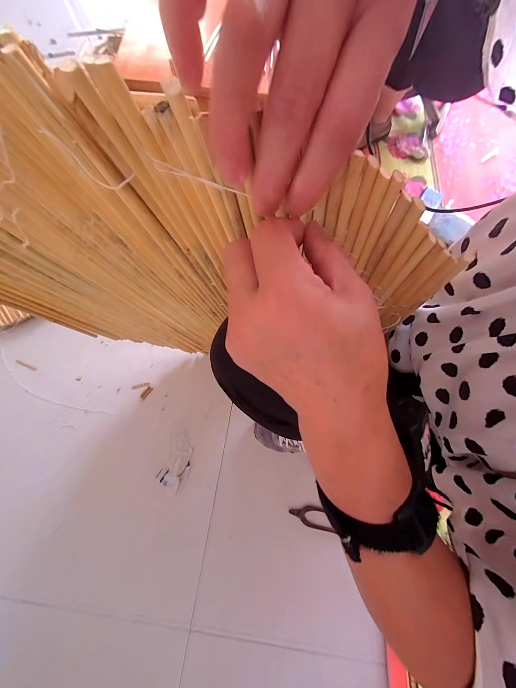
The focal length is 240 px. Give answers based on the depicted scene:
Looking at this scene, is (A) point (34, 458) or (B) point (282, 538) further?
(B) point (282, 538)

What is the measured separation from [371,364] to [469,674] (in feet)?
0.611

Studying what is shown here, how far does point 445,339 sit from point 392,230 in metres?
0.165

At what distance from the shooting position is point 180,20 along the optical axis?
0.084 metres

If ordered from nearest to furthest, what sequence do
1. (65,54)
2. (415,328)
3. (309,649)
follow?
(415,328)
(309,649)
(65,54)

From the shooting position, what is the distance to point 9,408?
0.668 m

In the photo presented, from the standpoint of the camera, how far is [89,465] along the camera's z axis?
2.075 ft

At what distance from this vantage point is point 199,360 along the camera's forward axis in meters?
0.712

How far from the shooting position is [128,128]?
11.7 centimetres

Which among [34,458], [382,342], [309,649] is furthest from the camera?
[34,458]

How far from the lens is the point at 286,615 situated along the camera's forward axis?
2.139 feet

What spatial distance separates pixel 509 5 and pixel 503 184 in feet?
3.633

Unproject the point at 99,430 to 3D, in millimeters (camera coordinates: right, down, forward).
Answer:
(-424, 231, 639)

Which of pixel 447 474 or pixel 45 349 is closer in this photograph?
pixel 447 474

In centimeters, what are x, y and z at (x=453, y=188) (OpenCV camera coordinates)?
(73.8, -58.9, 90.5)

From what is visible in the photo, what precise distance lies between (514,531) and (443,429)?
0.278ft

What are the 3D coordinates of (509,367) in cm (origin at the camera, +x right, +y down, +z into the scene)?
(18.5, 1.7, 17.6)

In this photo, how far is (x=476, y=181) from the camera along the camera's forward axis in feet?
3.006

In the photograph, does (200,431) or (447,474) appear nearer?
(447,474)

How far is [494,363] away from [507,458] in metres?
0.070

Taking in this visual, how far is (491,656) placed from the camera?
130 millimetres

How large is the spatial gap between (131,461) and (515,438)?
732 mm

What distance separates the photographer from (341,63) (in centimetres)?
8.8
